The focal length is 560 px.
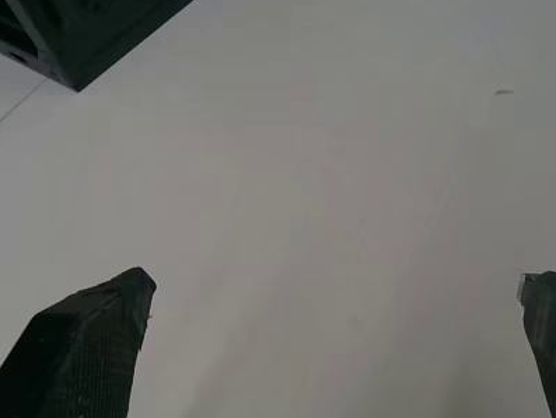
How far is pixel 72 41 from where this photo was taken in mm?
277

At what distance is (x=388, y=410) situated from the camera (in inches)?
5.84

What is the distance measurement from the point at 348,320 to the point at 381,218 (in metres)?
0.042

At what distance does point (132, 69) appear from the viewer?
0.971 feet

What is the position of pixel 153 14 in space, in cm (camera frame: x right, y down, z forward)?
(-6.7, -10.5, 30.6)

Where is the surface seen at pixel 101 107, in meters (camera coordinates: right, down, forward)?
(-0.088, -0.051, 0.282)

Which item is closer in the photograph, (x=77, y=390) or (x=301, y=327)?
(x=77, y=390)

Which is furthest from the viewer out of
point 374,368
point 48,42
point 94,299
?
point 48,42

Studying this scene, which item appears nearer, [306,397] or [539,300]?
[539,300]

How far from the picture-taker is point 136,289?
0.095 m

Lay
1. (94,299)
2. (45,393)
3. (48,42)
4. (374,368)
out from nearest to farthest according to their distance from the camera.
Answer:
(45,393) → (94,299) → (374,368) → (48,42)

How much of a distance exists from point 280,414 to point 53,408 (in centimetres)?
10.7

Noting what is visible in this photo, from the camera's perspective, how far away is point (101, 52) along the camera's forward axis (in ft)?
0.957

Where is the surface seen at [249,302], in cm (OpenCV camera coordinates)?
(-1.0, 3.2, 18.8)

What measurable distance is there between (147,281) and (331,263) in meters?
0.098

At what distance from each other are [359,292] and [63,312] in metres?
0.119

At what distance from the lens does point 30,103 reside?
11.70 inches

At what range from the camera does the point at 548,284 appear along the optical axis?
3.52 inches

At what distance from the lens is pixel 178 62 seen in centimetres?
29.1

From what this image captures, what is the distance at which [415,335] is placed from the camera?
16.3 centimetres

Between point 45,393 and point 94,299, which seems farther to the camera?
point 94,299

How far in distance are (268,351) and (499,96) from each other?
13.7 cm
